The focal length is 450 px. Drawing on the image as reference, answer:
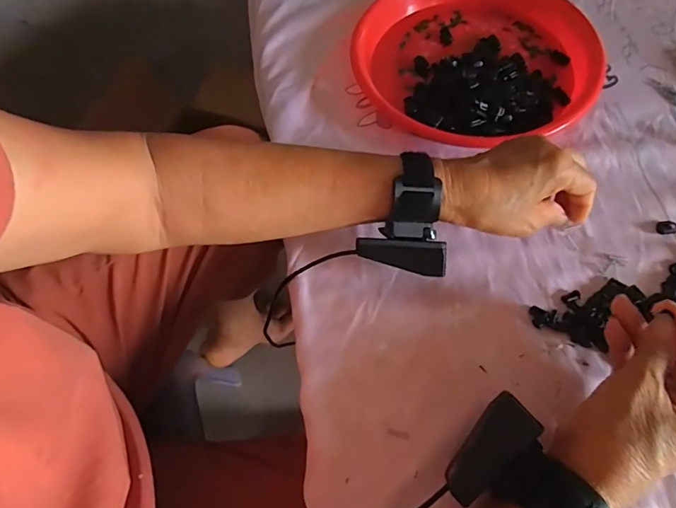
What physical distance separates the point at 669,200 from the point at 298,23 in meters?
0.429

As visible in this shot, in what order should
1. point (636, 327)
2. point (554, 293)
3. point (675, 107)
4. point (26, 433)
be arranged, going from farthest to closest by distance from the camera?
point (675, 107) → point (554, 293) → point (636, 327) → point (26, 433)

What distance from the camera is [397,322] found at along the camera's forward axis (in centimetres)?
36.3

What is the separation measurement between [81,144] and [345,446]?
0.860 ft

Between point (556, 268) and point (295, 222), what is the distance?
223 millimetres

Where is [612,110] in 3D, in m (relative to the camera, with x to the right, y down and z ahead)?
(0.280, -0.146, 0.437)

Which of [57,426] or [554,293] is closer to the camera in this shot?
[57,426]

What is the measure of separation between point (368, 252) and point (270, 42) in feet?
0.996

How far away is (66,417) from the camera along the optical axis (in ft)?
0.906

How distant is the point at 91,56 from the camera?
34.78 inches

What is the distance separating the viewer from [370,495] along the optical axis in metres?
0.310

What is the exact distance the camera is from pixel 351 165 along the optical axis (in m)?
0.320

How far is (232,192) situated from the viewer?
0.315m

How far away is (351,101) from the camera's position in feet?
1.559

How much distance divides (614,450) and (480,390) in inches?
3.91

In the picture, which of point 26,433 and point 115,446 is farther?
point 115,446

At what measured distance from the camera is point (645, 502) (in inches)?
11.50

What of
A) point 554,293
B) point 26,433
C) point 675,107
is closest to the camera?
point 26,433

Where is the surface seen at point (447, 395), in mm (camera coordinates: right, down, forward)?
(84, 107, 337)

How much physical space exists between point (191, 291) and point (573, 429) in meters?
0.348

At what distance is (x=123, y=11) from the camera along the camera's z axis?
819 mm

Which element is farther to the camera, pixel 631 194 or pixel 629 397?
pixel 631 194

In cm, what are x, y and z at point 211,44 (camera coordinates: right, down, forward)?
(-24.9, -41.4, 90.1)
